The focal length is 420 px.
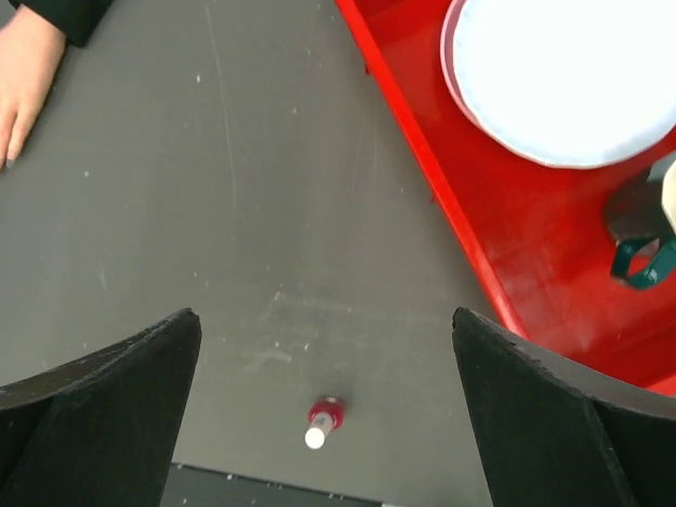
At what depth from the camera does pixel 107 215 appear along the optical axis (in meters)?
0.453

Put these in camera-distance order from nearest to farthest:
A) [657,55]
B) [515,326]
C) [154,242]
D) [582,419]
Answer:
1. [582,419]
2. [515,326]
3. [657,55]
4. [154,242]

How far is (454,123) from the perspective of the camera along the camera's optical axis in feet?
1.373

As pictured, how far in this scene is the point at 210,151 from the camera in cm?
44.7

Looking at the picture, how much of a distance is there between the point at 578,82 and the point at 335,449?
408mm

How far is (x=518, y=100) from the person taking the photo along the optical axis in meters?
0.377

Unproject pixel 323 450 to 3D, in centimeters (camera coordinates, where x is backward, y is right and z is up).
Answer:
(-40.8, -1.4, -19.3)

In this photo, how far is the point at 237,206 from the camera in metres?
0.439

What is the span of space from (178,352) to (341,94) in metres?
0.370

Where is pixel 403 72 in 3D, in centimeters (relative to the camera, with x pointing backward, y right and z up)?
(-42.9, 6.6, 18.4)

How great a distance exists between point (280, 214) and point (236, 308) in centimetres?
10.6

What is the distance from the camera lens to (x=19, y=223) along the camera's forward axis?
462 millimetres

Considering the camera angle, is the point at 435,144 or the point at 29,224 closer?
the point at 435,144

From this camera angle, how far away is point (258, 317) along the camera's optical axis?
0.426m

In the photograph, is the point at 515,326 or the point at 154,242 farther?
the point at 154,242

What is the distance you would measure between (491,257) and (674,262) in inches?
5.59

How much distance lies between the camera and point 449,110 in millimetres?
420

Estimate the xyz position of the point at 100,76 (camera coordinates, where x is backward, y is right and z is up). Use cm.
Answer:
(-46.8, -26.5, 19.7)

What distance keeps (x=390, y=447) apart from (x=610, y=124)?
354mm

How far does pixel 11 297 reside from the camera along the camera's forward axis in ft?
1.496

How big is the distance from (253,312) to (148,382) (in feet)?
1.064

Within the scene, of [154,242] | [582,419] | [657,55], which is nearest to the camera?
[582,419]

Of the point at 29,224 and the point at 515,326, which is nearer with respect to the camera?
the point at 515,326
